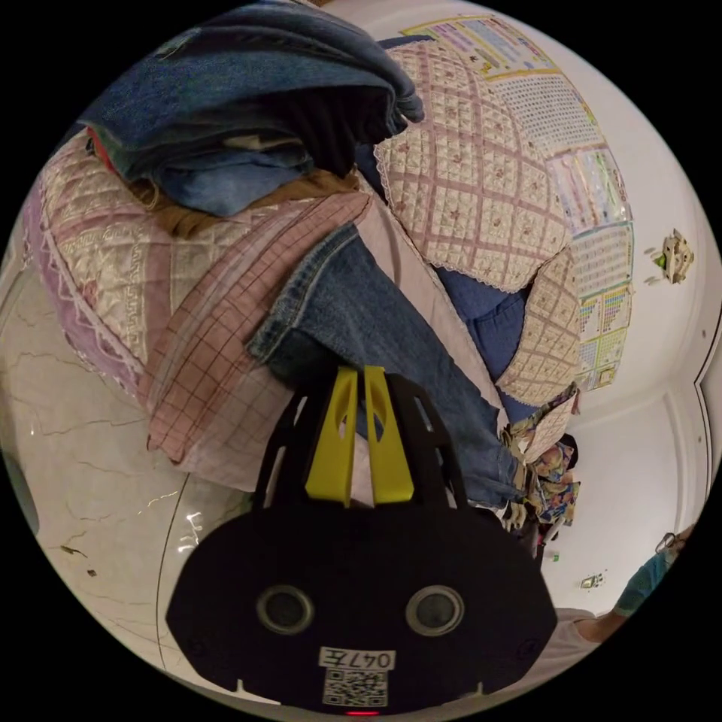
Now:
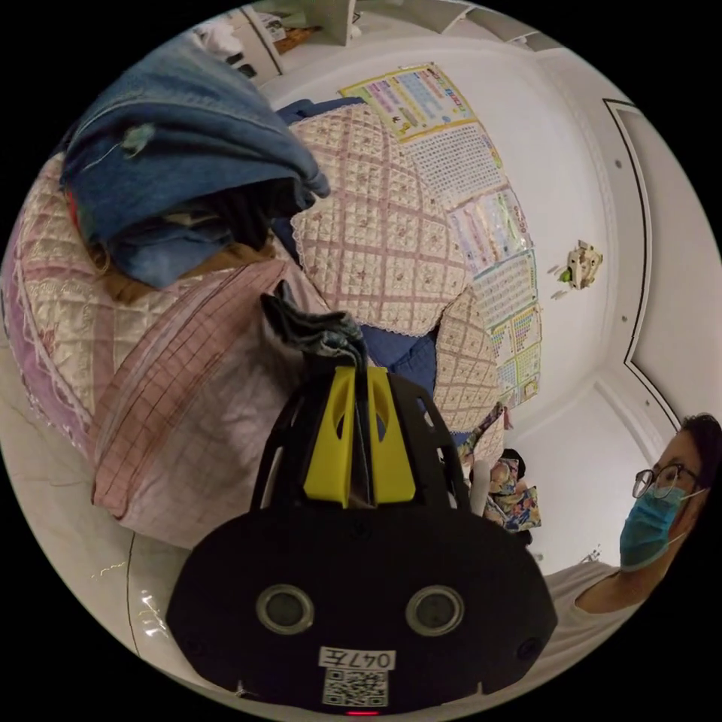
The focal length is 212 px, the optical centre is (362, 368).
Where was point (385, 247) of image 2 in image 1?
[481, 187]
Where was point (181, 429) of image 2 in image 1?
[252, 378]
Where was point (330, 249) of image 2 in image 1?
[420, 183]
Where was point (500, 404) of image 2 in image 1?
[574, 384]
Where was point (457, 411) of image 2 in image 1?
[533, 381]
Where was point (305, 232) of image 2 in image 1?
[391, 164]
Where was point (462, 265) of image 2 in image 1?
[562, 220]
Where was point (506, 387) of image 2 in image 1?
[583, 368]
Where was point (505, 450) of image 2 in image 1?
[565, 435]
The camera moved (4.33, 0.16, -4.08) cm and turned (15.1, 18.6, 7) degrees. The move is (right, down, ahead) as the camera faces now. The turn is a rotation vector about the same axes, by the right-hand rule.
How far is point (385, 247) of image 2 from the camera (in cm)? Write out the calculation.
Same point in image 1: (481, 187)
Lens distortion: too large to triangulate
Depth ≈ 74.9 cm
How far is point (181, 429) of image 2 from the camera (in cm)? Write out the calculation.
Same point in image 1: (252, 378)
Lens distortion: too large to triangulate
Depth ≈ 17.5 cm
